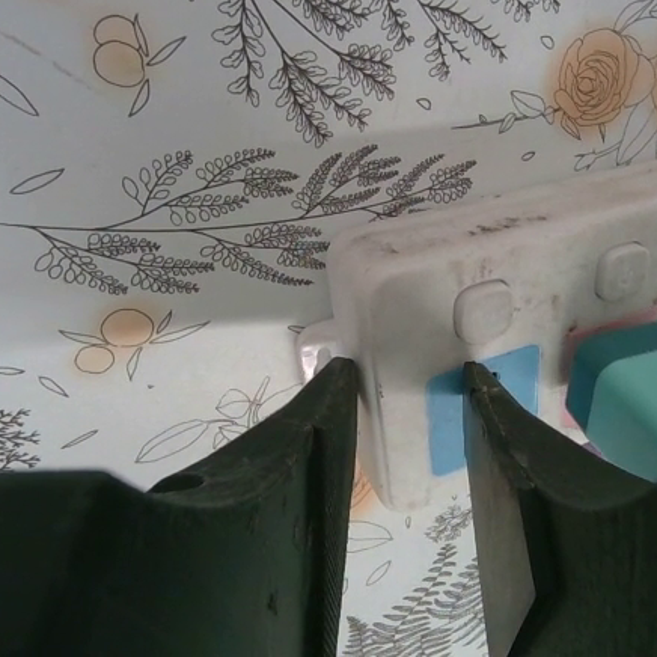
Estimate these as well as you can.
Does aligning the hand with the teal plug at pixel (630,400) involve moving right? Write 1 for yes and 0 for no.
1
